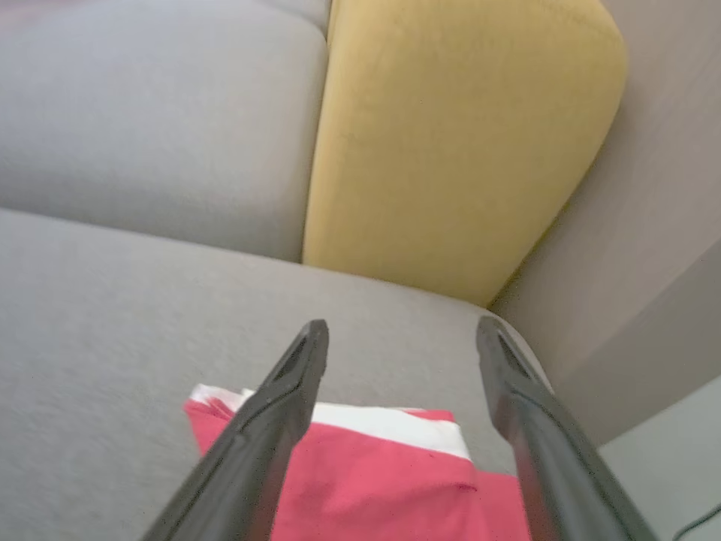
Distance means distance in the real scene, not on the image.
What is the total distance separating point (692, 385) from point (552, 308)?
0.656 feet

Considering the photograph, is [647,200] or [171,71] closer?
[647,200]

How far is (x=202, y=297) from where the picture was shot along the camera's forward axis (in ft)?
1.151

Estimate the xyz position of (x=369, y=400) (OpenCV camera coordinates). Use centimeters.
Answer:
(0.8, 11.0, 30.6)

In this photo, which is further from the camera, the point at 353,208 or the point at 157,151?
the point at 157,151

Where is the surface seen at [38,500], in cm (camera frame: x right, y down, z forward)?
(-18.0, 12.8, 20.4)

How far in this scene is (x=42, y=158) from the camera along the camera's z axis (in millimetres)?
491

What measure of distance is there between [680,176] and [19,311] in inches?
23.24

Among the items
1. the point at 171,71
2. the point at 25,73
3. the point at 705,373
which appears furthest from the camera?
the point at 171,71

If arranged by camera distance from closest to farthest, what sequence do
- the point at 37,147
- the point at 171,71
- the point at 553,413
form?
the point at 553,413 < the point at 37,147 < the point at 171,71

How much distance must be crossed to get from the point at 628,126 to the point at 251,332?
475mm

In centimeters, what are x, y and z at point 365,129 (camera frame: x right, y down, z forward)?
(0.6, -14.6, 39.9)

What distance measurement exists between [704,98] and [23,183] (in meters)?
0.748

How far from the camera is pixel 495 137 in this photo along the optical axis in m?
0.381

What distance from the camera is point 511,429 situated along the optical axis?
0.076 m

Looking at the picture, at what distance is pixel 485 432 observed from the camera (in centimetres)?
31.3

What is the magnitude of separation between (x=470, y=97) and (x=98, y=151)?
471 millimetres

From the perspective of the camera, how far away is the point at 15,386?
0.249 metres

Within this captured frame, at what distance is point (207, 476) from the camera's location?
0.064 metres

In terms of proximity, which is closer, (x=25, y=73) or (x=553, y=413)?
(x=553, y=413)

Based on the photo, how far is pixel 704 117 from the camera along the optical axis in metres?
0.328

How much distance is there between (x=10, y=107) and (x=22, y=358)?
1.480ft

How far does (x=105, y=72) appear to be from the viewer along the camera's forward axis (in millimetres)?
662
